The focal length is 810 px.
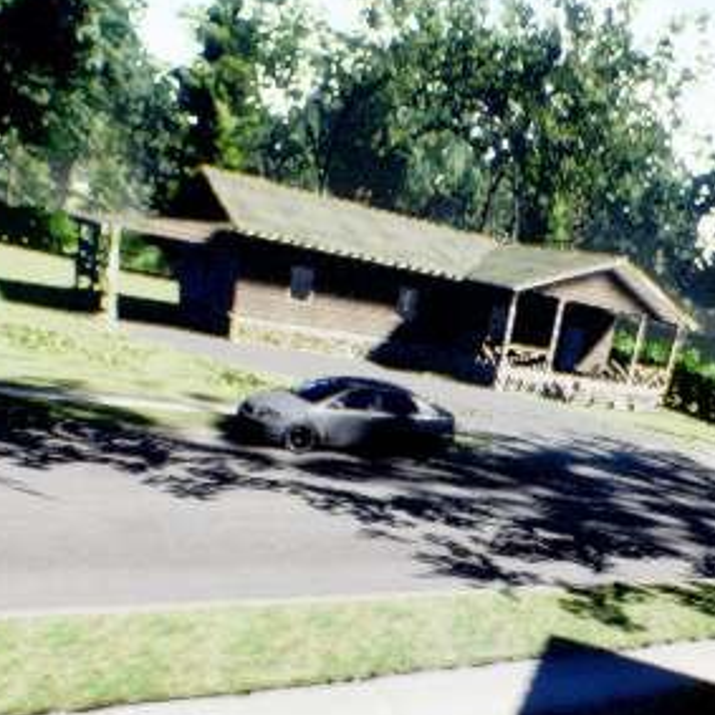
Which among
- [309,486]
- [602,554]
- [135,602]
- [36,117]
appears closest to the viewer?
[135,602]

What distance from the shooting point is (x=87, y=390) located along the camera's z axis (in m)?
20.9

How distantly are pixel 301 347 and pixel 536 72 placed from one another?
116ft

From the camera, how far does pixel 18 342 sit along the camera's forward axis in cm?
2684

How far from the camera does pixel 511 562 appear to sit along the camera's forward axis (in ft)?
42.2

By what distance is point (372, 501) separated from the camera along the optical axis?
15299mm

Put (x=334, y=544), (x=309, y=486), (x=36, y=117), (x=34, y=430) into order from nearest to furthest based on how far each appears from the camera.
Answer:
1. (x=334, y=544)
2. (x=309, y=486)
3. (x=34, y=430)
4. (x=36, y=117)

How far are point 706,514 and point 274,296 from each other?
22606mm

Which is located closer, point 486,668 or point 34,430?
point 486,668

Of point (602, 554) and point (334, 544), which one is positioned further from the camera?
point (602, 554)

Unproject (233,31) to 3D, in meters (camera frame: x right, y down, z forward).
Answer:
(-7.57, -21.60, 65.35)

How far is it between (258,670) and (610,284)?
32469 mm

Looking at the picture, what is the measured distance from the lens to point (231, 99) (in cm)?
6556

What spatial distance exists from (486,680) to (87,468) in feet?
28.9

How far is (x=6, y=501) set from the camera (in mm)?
12605

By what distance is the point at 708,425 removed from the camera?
37841 mm

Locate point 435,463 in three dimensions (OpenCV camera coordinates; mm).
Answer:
(1894, 2564, 19468)

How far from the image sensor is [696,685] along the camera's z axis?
28.6 feet

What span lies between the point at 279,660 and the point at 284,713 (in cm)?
105

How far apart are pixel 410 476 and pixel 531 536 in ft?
12.9

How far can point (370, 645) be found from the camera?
8.93 m

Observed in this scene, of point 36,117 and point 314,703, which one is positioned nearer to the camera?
point 314,703

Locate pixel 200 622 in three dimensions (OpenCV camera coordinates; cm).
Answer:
(-171, 295, 908)
